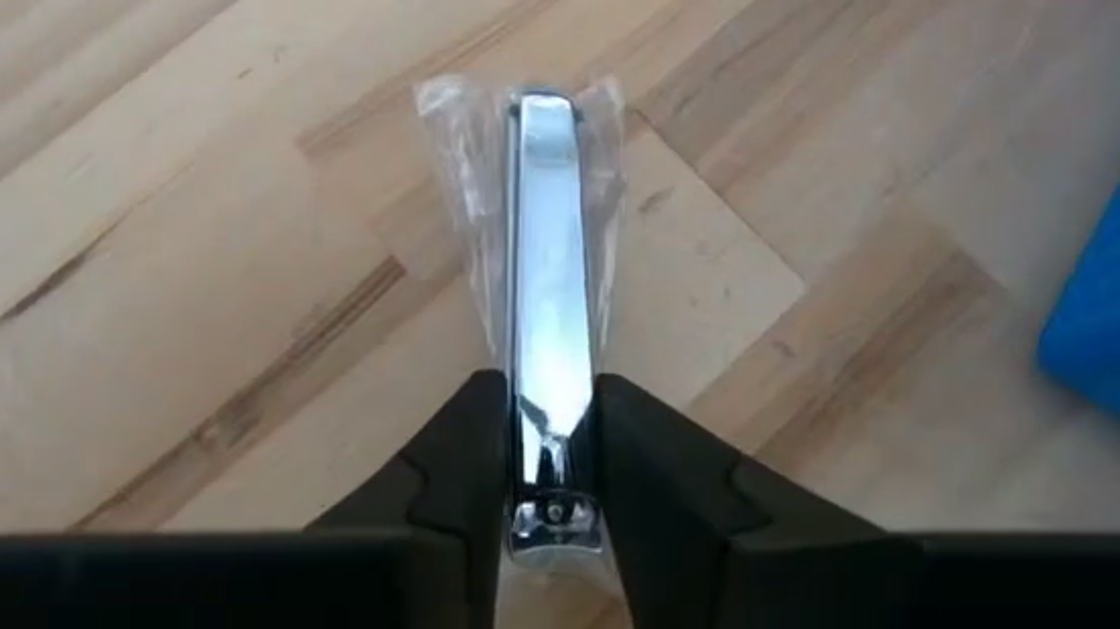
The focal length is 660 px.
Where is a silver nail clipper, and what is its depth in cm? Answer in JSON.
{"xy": [556, 524], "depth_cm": 9.3}
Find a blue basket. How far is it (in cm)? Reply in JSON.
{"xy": [1088, 335], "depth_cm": 10.1}
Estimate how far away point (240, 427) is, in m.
0.107
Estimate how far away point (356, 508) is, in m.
0.064
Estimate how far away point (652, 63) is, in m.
0.118
